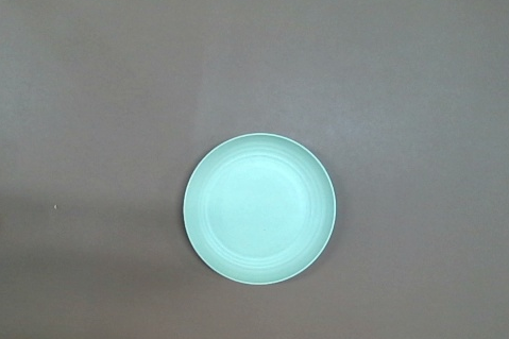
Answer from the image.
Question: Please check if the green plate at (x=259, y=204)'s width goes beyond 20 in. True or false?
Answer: false

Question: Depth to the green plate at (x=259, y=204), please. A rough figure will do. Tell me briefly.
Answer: 24 in, roughly.

